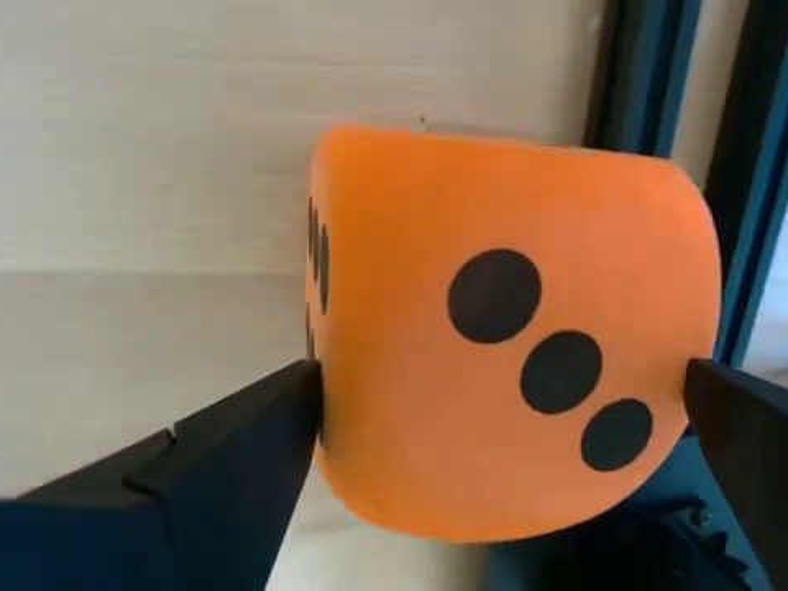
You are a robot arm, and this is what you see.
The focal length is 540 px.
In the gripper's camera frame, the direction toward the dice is up.
